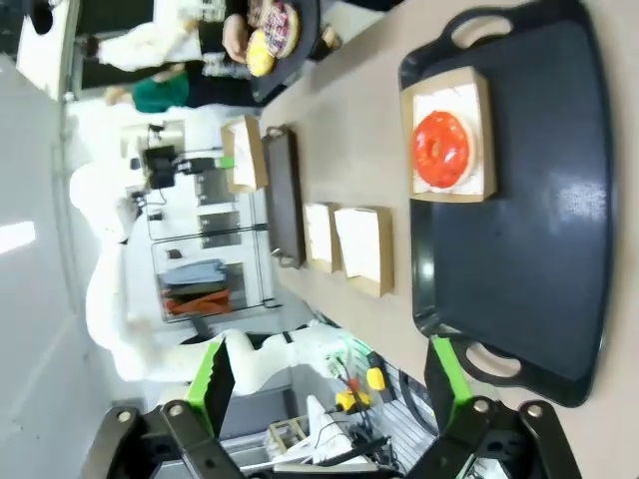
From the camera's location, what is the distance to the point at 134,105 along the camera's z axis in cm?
251.3

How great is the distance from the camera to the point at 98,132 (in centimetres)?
370.5

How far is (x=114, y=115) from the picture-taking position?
375.8cm

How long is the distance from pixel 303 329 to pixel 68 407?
307.9 cm

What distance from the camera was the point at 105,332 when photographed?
2.669ft

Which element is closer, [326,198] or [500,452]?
[500,452]

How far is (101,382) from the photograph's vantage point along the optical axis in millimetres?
3888

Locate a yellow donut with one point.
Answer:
(261, 52)

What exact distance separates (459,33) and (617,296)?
33.0 cm

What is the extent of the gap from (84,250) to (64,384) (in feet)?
5.638

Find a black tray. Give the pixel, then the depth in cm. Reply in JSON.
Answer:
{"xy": [559, 300], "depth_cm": 30.7}

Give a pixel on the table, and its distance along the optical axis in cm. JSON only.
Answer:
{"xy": [349, 120], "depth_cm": 64.4}

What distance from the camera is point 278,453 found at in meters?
3.099

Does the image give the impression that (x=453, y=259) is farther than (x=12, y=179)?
No

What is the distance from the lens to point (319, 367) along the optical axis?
1.128 meters

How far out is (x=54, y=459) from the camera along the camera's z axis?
77.55 inches

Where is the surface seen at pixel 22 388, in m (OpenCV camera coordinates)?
(-2.238, 1.048, 1.892)

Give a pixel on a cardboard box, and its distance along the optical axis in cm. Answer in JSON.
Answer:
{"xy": [486, 131], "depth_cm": 34.7}

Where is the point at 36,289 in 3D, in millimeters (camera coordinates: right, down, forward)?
(-2615, 376, 2583)

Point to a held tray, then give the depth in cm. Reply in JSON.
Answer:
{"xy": [301, 45], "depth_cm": 51.9}

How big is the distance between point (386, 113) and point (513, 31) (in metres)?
0.266

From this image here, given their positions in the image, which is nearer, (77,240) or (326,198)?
(326,198)
